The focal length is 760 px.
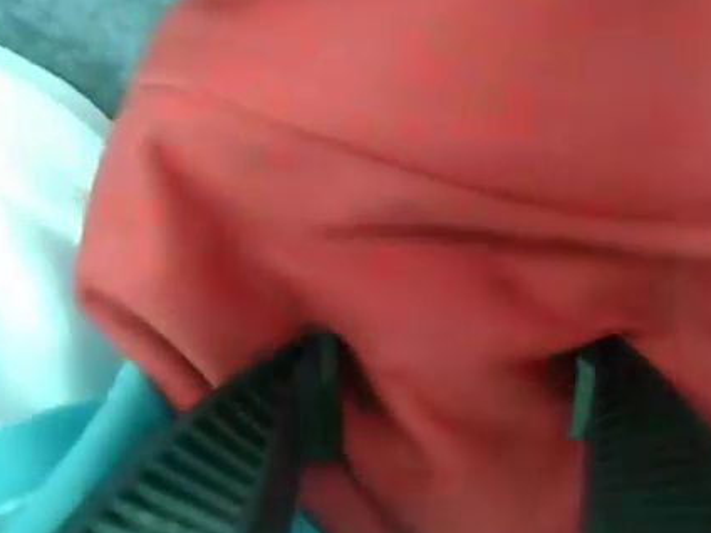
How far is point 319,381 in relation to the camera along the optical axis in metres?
0.12

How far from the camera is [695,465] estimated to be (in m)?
0.09

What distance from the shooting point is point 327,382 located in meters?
0.12

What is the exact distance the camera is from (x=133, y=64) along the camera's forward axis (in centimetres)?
13.2

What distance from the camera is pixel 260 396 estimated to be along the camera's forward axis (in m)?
0.11

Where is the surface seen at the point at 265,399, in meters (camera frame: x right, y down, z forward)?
(-0.013, 0.019, 0.110)

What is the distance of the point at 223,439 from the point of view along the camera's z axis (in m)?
0.10

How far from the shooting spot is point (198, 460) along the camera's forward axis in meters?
0.10

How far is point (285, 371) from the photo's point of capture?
118mm

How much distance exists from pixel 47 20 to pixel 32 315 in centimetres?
5.2

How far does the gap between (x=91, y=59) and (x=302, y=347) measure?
62mm

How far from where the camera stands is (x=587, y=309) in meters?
0.12

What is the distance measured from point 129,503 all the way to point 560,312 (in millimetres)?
69

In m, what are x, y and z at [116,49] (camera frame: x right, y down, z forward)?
(-0.042, -0.038, 0.132)

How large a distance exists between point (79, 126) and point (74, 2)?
24mm

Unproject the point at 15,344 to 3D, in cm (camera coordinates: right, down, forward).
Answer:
(-5.2, 1.2, 11.9)
